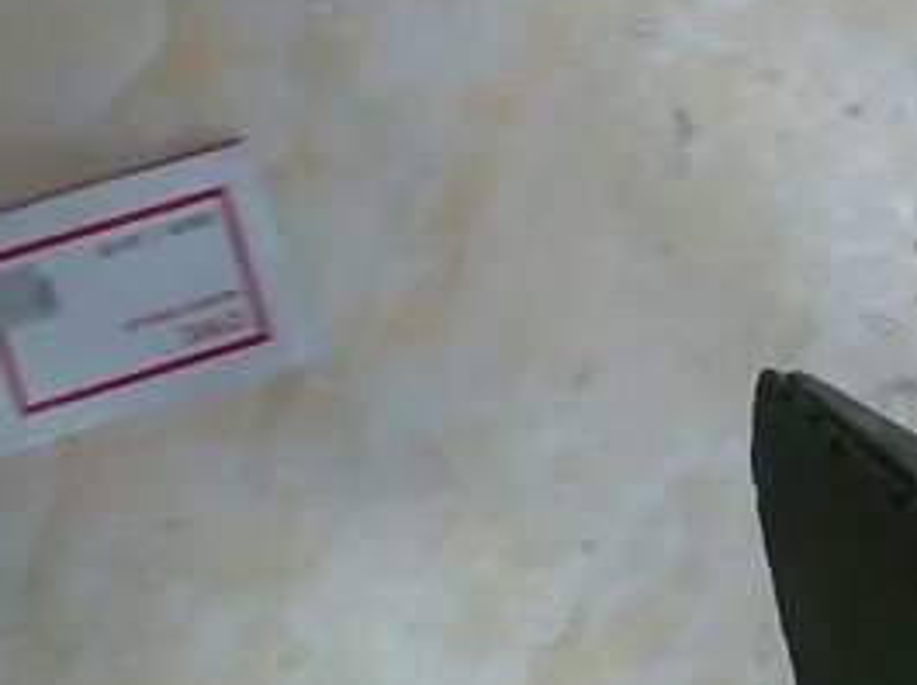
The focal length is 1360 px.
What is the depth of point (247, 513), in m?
0.235
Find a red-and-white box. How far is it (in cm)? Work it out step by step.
Position in the image: (129, 295)
Edge pixels: (40, 202), (105, 421)
Size in the image = √((105 - 40)² + (421 - 202)²) = 228 px
True size ≈ 3.7 cm
Depth = focal length × true size / size in the image = 1360 × 3.7 / 228 = 22.1 cm
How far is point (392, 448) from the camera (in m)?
0.239
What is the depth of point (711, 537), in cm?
24.7
